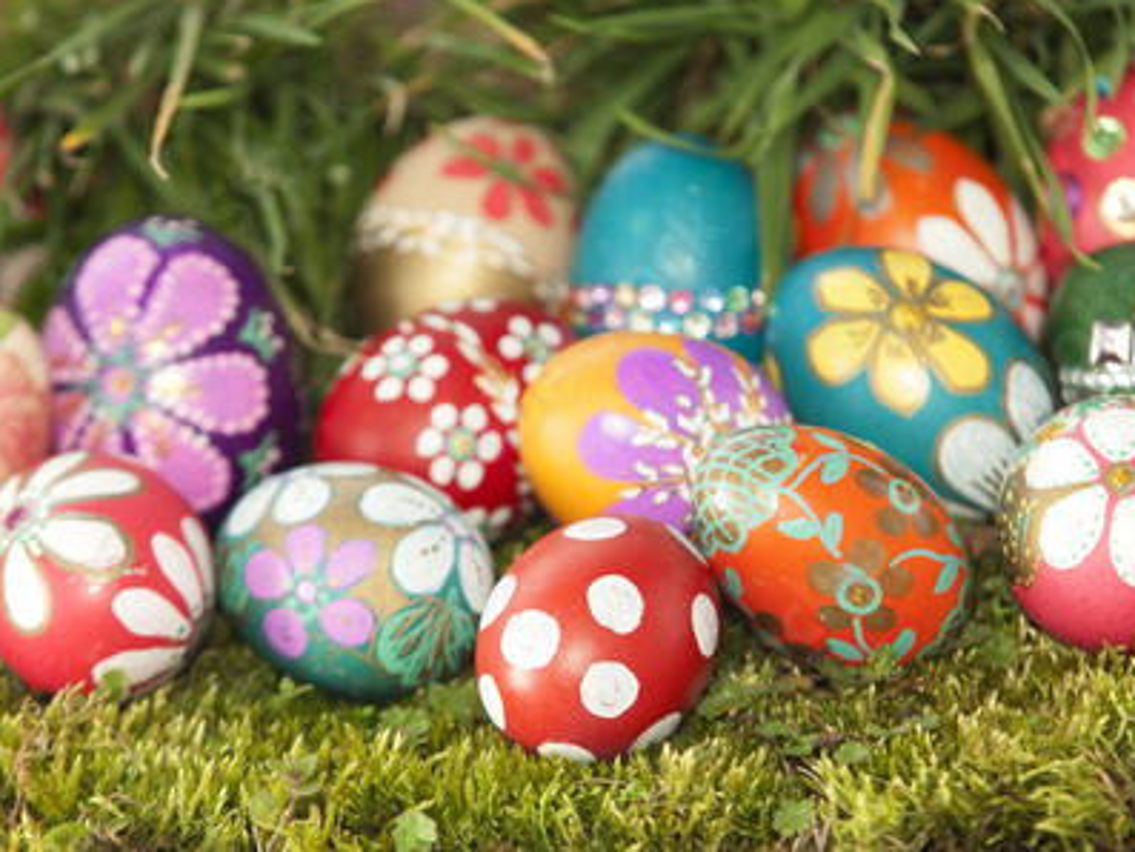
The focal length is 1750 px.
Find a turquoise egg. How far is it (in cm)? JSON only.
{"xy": [910, 367], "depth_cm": 31.7}
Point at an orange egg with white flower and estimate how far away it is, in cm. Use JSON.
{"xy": [922, 210], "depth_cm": 34.7}
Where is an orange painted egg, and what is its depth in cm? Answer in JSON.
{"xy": [830, 544], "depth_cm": 28.4}
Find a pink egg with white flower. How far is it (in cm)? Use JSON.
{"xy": [1122, 524], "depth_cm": 28.3}
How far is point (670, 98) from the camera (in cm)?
39.9
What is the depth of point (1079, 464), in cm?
28.9
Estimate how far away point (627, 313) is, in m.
0.350
